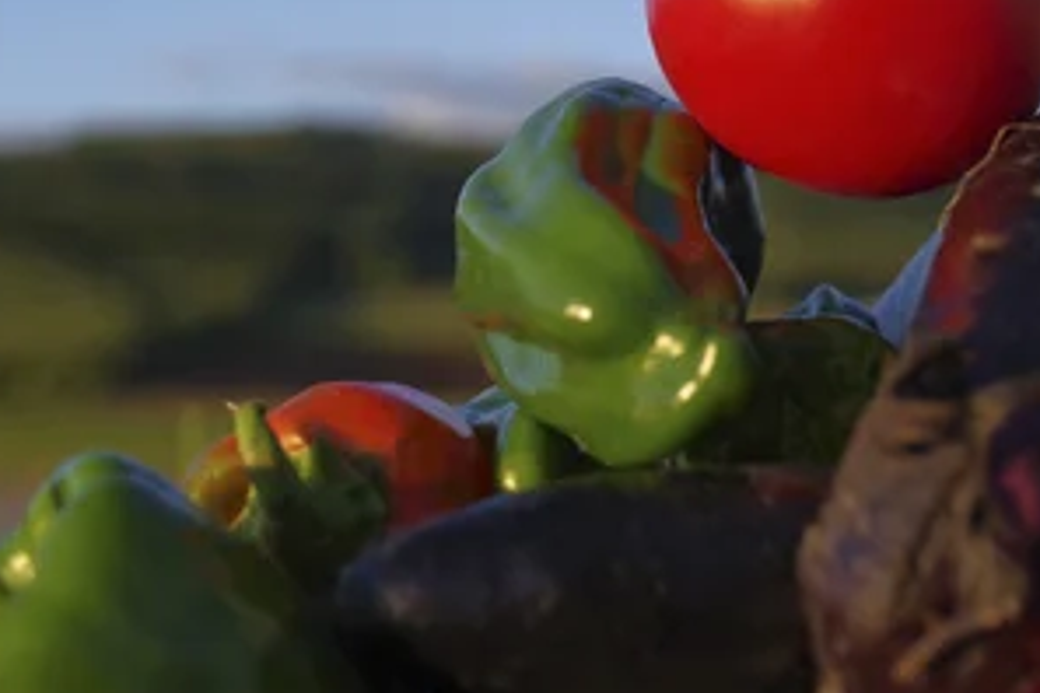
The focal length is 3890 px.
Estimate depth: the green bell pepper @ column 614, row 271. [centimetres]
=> 66.8 cm
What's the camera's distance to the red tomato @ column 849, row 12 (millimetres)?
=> 679 mm
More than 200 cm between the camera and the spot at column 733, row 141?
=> Nope
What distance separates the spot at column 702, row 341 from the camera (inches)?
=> 25.9 in
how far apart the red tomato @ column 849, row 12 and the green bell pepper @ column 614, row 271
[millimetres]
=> 62 mm
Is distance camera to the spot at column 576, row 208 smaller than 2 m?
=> Yep
